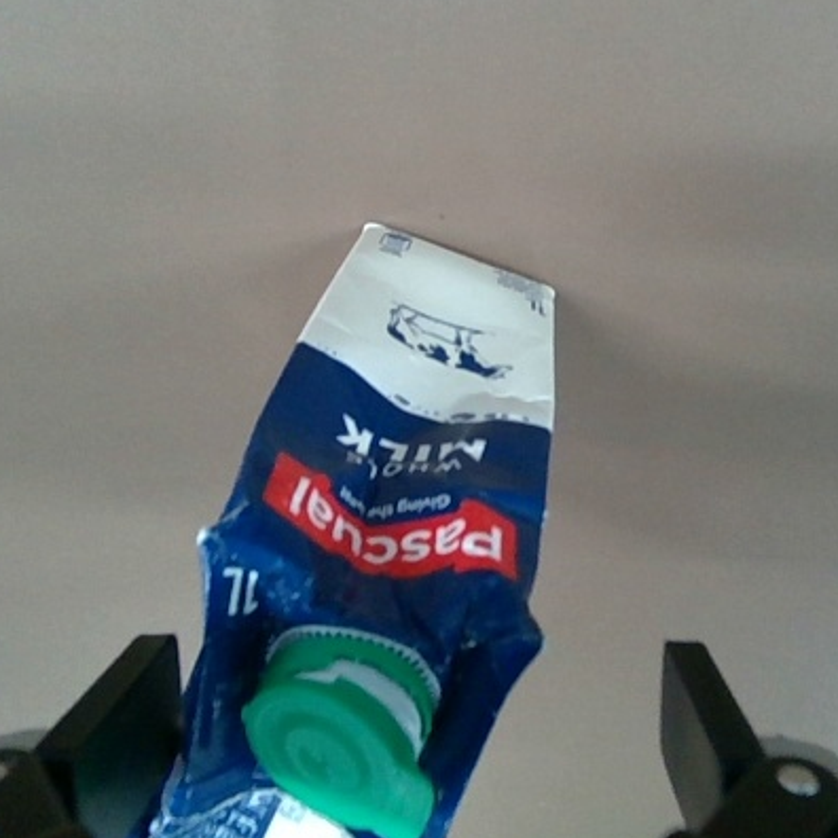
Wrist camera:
Aligning the TCP with the green cap at <341, 743> requires a shift to the left.
